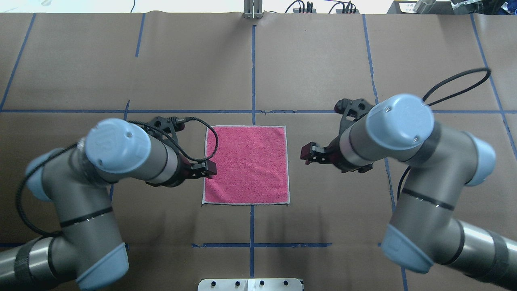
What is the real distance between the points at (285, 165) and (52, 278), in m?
0.582
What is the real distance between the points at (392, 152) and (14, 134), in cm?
104.0
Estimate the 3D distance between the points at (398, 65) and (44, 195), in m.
1.035
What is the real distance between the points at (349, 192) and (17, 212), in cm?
93.2
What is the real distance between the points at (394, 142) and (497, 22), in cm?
105.0
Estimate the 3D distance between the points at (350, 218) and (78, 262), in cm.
63.9
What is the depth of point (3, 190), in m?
0.799
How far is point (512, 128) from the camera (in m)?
0.890
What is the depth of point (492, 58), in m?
0.981
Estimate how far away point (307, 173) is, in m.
0.826
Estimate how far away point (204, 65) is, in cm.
95.7
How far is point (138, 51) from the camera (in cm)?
97.6
